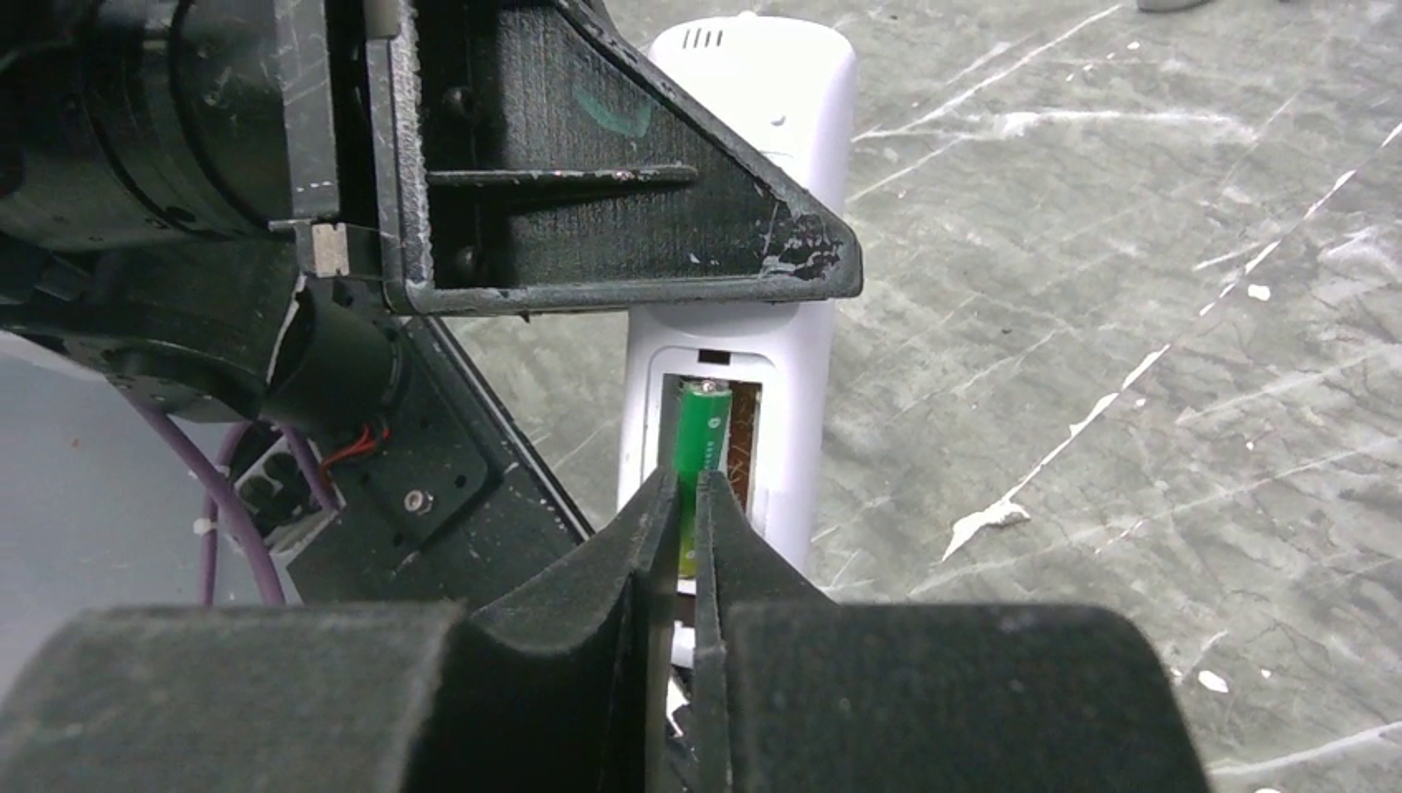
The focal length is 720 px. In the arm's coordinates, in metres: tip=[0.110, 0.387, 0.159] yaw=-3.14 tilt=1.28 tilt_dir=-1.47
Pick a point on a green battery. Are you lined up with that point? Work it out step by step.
Green battery: at (703, 413)
Spot straight below the gripper: (825, 579)
Offset right in the picture ≈ 0.006 m (as if seen from straight overhead; perspective puts the point's pixel left of the landing spot)
Offset up in the picture ≈ 0.012 m
Picture right, in the arm's axes = (cos(yaw), sin(yaw)) = (cos(-3.14), sin(-3.14)) = (-1.000, -0.002)
Picture up, in the arm's axes = (-sin(yaw), cos(yaw)) = (0.002, -1.000)
Move = offset right · picture right + offset up · picture up = 0.006 · (-1.000, -0.002) + 0.012 · (0.002, -1.000) = (-0.006, -0.012) m
Target = tip + move = (0.110, 0.387) + (-0.006, -0.012) = (0.104, 0.375) m
Length of the move = √((-0.006)² + (-0.012)²) = 0.013 m
Lined up (within 0.02 m)? 0.013 < 0.02, so yes
